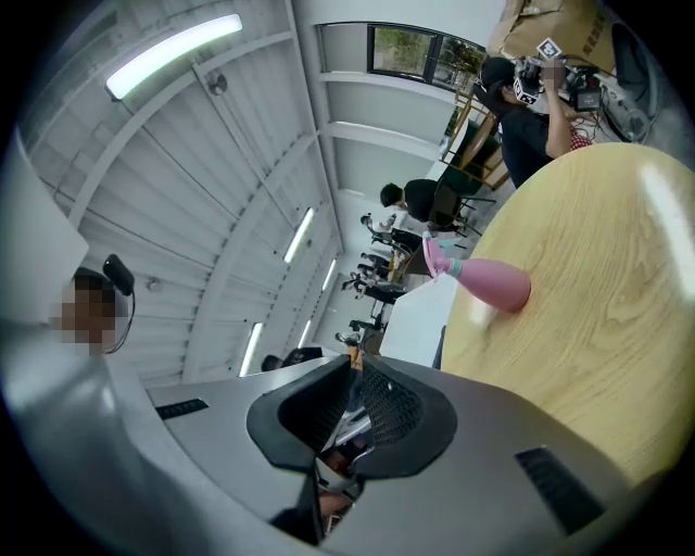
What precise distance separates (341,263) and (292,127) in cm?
290.3

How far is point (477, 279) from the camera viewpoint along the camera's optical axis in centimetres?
21.9

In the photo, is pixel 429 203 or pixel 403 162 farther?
pixel 403 162

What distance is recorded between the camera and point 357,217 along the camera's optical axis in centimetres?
415.3

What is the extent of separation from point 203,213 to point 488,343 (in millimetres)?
2208

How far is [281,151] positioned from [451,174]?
2.340 m

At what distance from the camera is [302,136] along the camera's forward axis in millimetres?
2195

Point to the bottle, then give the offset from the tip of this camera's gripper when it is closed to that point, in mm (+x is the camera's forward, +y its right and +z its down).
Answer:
(494, 280), offset (99, 227, -43)

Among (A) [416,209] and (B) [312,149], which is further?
(B) [312,149]

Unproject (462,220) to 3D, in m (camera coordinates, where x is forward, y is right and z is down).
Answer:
(1.434, 1.115, -0.542)

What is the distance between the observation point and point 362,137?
7.352 feet

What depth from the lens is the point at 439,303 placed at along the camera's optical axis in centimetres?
86.3

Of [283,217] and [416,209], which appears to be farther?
[283,217]

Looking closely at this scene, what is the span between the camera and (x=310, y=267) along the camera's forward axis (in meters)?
3.924

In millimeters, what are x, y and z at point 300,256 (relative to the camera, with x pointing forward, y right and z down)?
(3532, -1145, -393)

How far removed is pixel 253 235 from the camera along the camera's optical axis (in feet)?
7.019

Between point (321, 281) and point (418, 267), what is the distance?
105.23 inches

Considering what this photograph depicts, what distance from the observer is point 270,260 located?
276.7 cm
